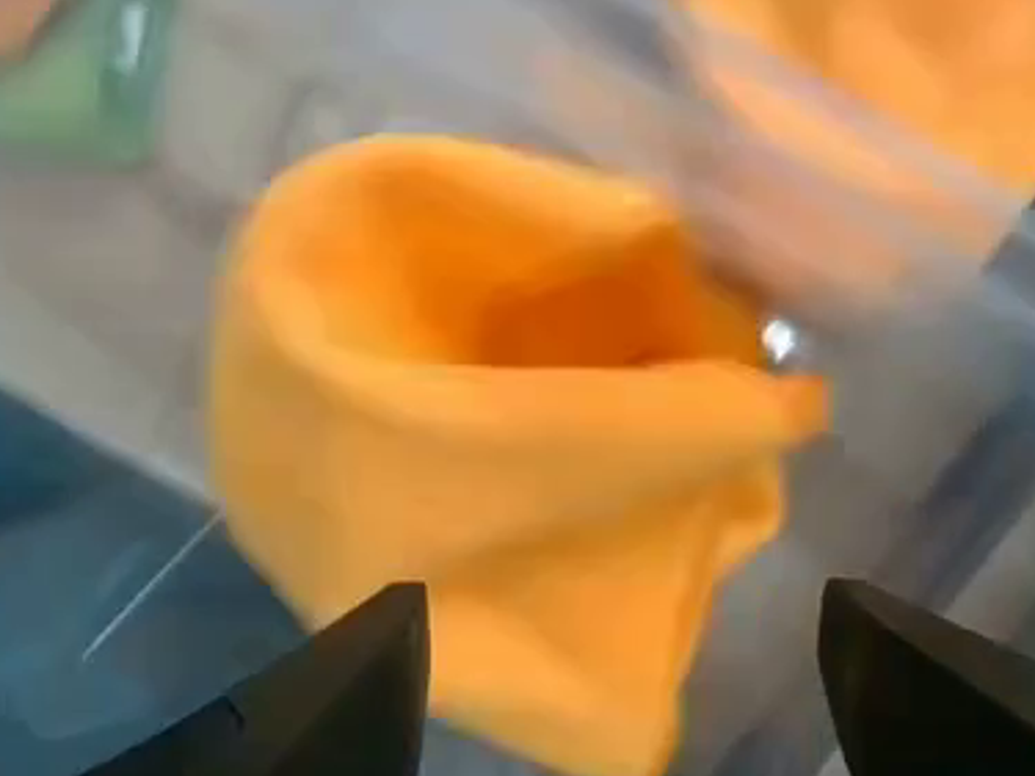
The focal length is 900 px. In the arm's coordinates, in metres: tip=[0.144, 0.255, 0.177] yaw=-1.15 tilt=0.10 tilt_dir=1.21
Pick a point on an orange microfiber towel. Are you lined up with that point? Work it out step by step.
Orange microfiber towel: at (509, 421)
Where the gripper would land: (634, 430)
Offset right in the picture ≈ -0.027 m
Offset up in the picture ≈ 0.003 m
Picture right, in the arm's axes = (cos(yaw), sin(yaw)) = (cos(-1.15), sin(-1.15)) = (0.408, -0.913)
Picture up, in the arm's axes = (-sin(yaw), cos(yaw)) = (0.913, 0.408)
Move = offset right × picture right + offset up × picture up = -0.027 × (0.408, -0.913) + 0.003 × (0.913, 0.408) = (-0.008, 0.026) m
Goal = tip + move = (0.144, 0.255) + (-0.008, 0.026) = (0.136, 0.281) m
Length of the move = √((-0.008)² + 0.026²) = 0.027 m
Lined up (within 0.02 m)? 0.027 ≥ 0.02, so no
